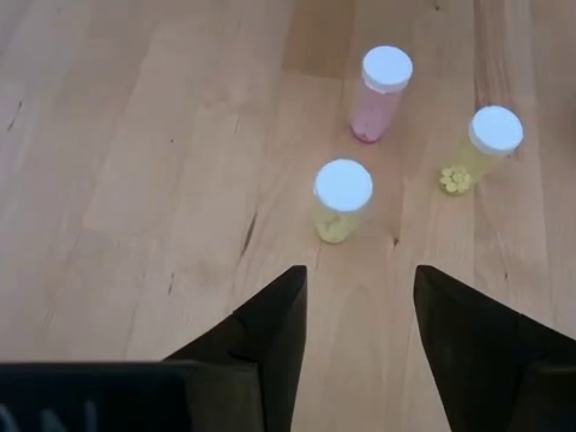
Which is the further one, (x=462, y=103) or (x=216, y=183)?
(x=462, y=103)

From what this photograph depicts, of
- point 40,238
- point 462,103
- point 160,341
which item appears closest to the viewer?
point 160,341

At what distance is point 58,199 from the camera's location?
0.791 feet

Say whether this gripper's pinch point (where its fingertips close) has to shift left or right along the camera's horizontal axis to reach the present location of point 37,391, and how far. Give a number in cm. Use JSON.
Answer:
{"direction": "left", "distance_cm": 4.3}

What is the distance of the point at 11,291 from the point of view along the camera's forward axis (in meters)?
0.222

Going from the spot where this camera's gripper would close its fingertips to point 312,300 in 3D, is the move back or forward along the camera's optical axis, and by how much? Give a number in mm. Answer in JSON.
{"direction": "forward", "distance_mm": 111}

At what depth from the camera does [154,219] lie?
0.236 meters

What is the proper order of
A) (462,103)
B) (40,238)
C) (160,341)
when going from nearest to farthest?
(160,341)
(40,238)
(462,103)

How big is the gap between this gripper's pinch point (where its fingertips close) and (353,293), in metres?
0.116

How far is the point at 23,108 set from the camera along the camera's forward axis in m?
0.264

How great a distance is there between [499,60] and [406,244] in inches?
6.76

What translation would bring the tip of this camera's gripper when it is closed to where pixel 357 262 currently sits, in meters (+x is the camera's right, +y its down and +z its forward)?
(0.021, 0.007, 0.119)

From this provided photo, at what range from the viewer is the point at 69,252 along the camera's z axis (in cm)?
22.9

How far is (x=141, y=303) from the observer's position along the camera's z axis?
0.219 metres

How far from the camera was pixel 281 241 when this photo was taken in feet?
0.759

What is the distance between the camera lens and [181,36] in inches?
11.32

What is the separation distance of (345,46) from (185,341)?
0.228 metres

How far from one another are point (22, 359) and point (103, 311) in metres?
0.043

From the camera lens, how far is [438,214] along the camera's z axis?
23.8 centimetres

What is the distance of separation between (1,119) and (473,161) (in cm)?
29.0

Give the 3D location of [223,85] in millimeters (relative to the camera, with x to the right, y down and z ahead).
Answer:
(-43, -89, 272)

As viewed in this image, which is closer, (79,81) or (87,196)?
(87,196)

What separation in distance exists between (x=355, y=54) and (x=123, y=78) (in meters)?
0.164

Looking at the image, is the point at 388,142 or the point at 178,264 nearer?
the point at 178,264

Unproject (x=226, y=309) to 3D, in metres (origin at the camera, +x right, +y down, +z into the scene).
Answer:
(-0.034, 0.051, 0.217)

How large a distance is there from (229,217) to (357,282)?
8.5 cm

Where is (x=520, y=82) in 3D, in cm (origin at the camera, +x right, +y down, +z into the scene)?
(17.5, -10.1, 27.7)
